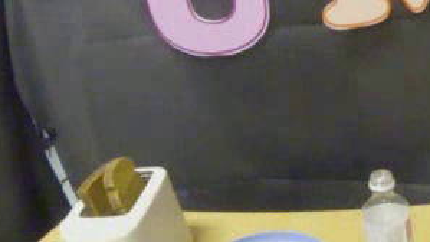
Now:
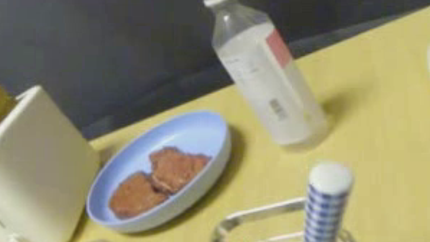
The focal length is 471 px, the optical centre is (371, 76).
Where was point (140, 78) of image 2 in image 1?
[228, 170]
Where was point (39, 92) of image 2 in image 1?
[164, 175]
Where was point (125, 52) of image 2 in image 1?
[225, 146]
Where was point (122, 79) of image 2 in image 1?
[212, 166]
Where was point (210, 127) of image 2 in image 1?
out of view
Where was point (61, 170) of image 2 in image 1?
out of view
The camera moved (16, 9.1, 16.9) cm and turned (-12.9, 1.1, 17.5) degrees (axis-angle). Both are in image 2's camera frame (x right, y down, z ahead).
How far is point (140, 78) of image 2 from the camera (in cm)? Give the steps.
In image 1: (228, 170)
Lens distortion: too large to triangulate
Estimated depth ≈ 79.7 cm
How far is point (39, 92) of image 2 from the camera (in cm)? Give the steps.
In image 1: (164, 175)
Lens distortion: too large to triangulate
Estimated depth ≈ 52.0 cm
